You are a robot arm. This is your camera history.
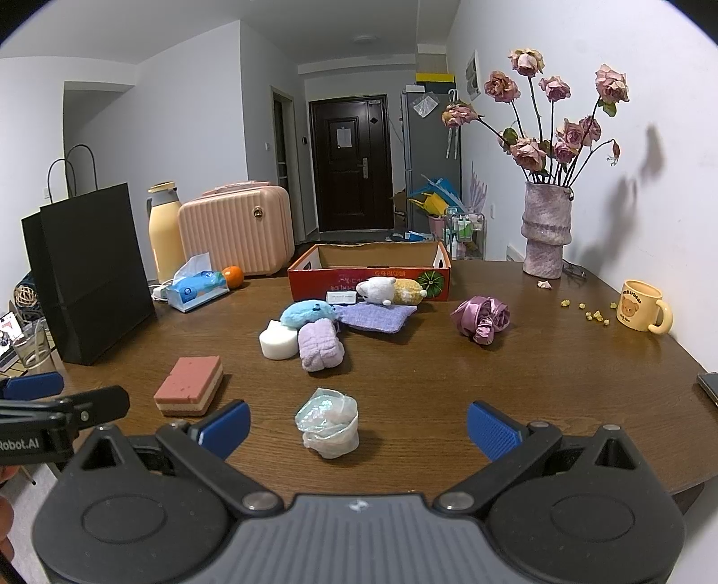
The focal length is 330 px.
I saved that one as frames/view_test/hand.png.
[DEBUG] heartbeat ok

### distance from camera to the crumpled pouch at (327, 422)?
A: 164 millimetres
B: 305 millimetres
B

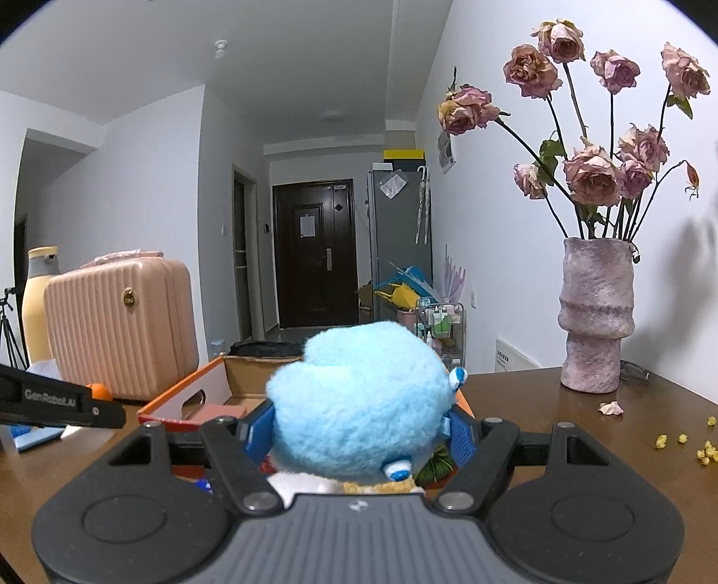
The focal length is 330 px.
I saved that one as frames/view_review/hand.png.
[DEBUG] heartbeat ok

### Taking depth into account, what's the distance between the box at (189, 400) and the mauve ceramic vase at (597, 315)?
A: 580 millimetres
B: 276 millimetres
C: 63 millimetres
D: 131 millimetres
A

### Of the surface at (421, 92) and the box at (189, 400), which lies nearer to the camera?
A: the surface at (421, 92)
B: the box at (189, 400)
B

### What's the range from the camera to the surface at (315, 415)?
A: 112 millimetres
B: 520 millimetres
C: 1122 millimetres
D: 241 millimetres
A

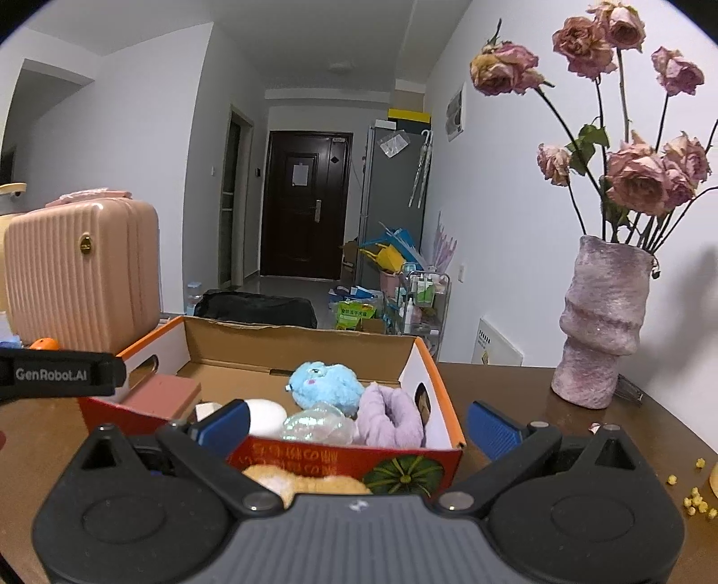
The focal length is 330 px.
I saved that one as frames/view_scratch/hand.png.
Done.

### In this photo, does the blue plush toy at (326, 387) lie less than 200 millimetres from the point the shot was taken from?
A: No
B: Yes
A

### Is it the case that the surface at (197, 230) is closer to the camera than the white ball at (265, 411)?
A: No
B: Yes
A

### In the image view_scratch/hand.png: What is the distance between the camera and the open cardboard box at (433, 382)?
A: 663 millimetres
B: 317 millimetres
B

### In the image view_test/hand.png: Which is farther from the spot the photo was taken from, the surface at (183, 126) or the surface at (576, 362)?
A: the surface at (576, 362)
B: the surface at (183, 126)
B

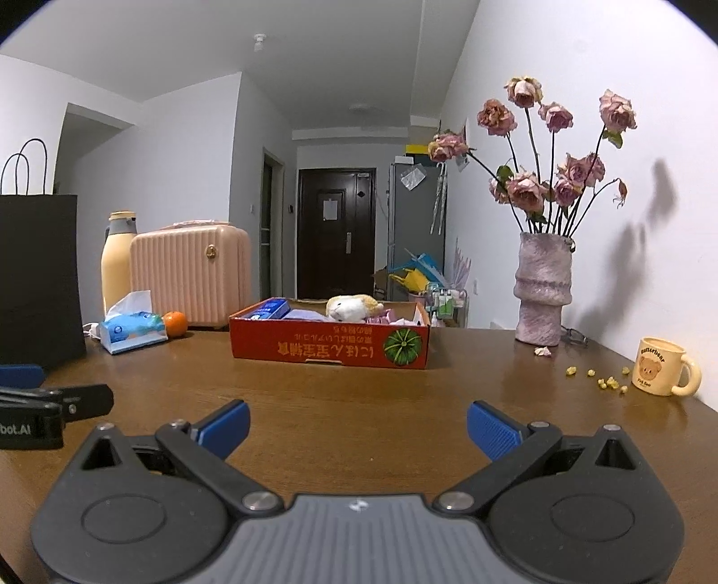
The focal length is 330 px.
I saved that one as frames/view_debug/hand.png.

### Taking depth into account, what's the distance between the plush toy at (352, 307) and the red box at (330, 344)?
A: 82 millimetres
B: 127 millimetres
A

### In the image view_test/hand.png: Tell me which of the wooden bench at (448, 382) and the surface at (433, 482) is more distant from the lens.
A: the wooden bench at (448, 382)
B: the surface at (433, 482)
A

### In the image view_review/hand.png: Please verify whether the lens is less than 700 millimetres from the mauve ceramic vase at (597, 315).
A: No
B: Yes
B

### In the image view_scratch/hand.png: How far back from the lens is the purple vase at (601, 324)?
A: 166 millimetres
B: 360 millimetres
B

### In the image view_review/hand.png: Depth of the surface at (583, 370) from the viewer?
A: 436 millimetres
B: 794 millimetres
A

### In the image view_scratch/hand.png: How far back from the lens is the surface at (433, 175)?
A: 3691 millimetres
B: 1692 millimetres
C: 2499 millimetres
C

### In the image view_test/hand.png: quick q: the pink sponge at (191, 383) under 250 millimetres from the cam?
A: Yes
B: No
B

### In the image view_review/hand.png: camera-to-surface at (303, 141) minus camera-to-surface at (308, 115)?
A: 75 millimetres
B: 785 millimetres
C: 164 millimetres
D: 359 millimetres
B

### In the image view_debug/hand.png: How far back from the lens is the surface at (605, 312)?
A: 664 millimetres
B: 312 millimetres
A

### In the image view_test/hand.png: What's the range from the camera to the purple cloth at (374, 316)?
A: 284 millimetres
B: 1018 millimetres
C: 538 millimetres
C

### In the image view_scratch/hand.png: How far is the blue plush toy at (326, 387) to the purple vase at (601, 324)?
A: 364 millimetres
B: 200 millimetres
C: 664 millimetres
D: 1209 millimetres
A

